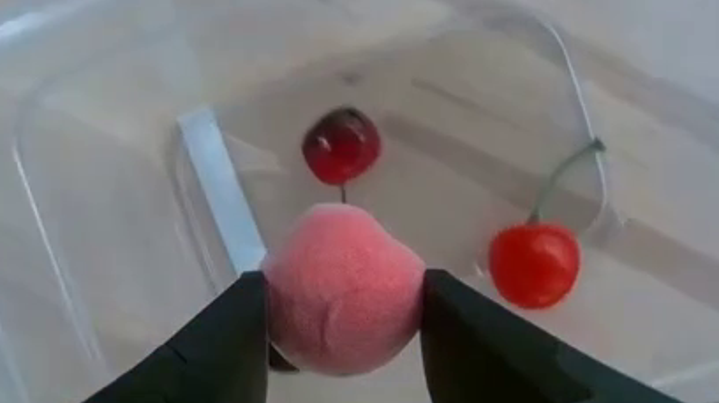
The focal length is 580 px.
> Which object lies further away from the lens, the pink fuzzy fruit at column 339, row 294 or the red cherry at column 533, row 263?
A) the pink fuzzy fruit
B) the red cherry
B
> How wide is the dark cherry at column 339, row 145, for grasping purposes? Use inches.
0.9 inches
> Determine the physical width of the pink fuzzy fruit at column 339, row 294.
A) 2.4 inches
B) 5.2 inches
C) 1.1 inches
C
